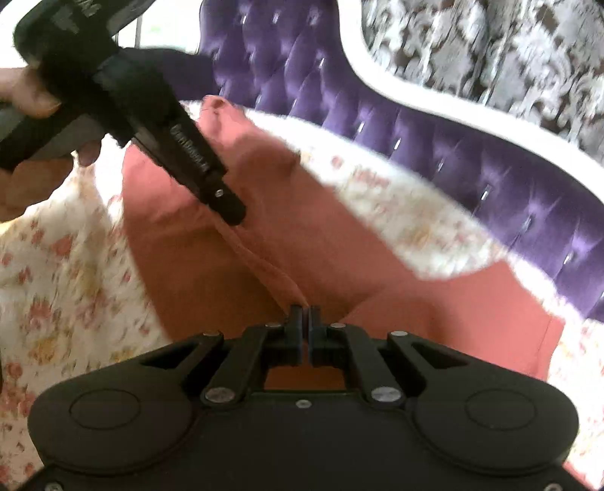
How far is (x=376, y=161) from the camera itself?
1.673 ft

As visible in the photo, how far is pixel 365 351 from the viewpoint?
0.077 meters

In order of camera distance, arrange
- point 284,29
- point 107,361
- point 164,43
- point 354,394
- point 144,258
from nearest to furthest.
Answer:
point 354,394, point 107,361, point 144,258, point 284,29, point 164,43

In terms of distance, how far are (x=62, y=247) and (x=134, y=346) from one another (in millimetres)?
136

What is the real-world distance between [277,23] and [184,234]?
2.067 feet

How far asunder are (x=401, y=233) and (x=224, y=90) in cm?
62.6

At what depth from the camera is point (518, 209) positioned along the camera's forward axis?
34.8cm

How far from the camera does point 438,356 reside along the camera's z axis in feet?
0.239

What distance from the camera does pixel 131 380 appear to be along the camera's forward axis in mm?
54

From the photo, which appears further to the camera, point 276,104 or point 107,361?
point 276,104

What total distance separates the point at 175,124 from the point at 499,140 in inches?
18.85

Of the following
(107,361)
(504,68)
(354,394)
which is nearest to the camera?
(354,394)

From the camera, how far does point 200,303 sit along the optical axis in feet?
0.679

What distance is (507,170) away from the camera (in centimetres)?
35.2

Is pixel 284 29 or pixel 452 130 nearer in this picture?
pixel 452 130

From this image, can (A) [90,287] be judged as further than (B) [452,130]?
No

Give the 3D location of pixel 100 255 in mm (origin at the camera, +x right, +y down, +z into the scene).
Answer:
(-200, 9, 225)

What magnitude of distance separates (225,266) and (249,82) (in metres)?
0.619

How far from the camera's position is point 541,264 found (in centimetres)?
33.0

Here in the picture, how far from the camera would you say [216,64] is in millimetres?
629

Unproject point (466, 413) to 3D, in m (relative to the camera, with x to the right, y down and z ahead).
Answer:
(0.034, 0.035, 0.044)

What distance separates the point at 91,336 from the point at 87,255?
0.091 meters

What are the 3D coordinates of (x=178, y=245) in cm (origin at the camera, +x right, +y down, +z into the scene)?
(-11.6, -0.1, 24.4)
